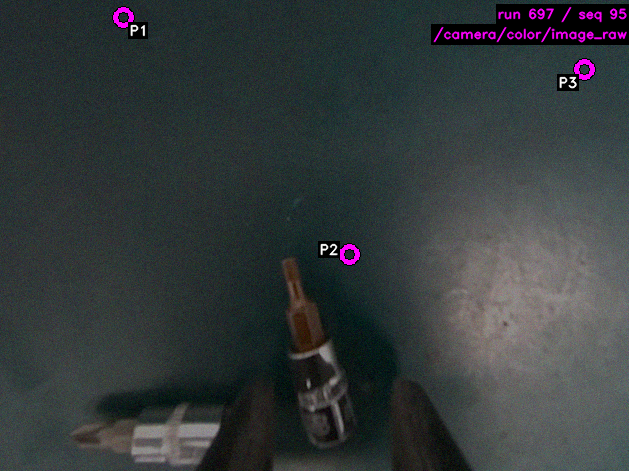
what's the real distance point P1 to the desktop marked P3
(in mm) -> 99 millimetres
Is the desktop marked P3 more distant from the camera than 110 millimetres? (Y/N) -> N
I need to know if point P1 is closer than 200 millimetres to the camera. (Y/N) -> Y
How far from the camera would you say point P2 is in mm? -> 96 millimetres
